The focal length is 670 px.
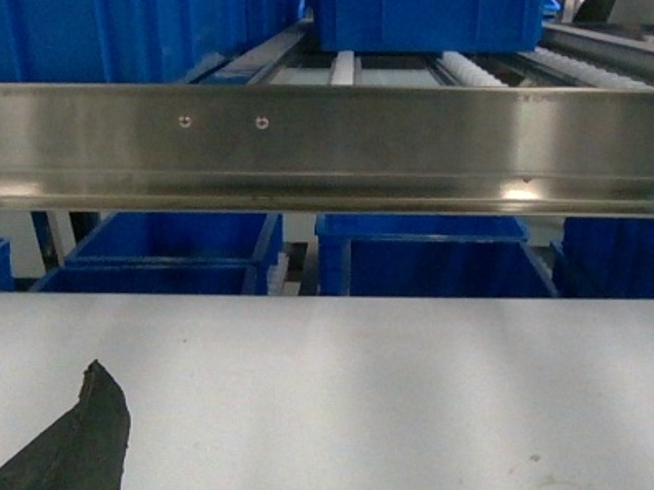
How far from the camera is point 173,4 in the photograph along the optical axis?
0.568 meters

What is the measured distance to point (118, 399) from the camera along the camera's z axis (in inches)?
3.99

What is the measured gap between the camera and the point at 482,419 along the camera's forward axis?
1.496 ft

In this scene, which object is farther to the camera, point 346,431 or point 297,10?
point 297,10

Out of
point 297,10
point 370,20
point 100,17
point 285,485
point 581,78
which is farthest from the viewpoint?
point 297,10

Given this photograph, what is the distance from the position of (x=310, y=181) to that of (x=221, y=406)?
0.598ft

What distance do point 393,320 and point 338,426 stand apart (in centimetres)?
13.1

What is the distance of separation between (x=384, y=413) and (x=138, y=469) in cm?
16.5

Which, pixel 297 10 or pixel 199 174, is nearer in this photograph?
pixel 199 174

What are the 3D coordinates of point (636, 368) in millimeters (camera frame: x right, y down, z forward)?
(237, 95, 502)

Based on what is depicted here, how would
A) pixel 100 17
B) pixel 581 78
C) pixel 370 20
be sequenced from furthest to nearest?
pixel 370 20 > pixel 581 78 > pixel 100 17

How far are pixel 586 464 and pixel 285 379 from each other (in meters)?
0.214

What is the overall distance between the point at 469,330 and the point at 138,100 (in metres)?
0.312

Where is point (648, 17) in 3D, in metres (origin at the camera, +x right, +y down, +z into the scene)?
(0.722, -0.513, 1.482)

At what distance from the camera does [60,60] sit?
50.1 centimetres

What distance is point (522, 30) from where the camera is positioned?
948mm

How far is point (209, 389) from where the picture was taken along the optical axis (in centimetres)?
48.5

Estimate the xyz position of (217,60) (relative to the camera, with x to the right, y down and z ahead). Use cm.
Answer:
(-11.7, -20.0, 73.2)

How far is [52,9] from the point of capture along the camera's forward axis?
19.14 inches

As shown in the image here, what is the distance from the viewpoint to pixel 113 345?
531 mm

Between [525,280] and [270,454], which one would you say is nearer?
[270,454]

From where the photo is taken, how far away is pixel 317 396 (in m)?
0.479

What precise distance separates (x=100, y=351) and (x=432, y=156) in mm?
298
